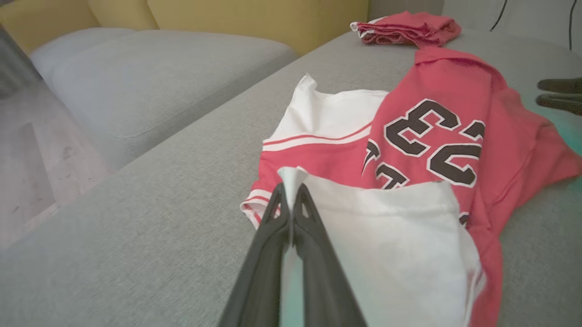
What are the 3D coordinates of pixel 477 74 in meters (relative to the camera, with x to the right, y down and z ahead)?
(0.216, -0.114, 0.246)

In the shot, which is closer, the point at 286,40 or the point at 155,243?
the point at 155,243

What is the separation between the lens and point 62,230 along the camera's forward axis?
0.745ft

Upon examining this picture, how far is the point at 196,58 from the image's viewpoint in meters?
0.584

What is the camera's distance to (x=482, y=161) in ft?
0.585

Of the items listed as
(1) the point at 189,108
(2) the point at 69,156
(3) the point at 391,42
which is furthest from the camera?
(2) the point at 69,156

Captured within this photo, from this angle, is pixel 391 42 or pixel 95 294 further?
pixel 391 42

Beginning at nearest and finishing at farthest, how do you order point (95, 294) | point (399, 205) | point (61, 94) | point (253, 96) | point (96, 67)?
point (399, 205) < point (95, 294) < point (253, 96) < point (96, 67) < point (61, 94)

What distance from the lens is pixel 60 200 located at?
0.835m

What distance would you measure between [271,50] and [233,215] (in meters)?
0.563

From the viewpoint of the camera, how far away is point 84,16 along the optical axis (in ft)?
5.663

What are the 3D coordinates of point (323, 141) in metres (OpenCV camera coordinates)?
(0.033, -0.032, 0.218)

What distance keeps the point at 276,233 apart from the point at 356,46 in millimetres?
475

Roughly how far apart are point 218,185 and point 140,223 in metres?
0.081

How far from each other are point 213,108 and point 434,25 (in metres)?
0.463

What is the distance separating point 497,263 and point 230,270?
176mm

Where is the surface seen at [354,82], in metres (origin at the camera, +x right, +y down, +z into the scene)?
(0.093, -0.132, 0.322)

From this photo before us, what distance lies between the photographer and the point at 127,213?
22.2cm

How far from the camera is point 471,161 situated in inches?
6.66

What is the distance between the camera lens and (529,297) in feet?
0.452

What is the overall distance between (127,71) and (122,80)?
0.169 ft

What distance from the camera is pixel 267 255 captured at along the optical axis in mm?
68

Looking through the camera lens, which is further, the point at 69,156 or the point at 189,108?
the point at 69,156
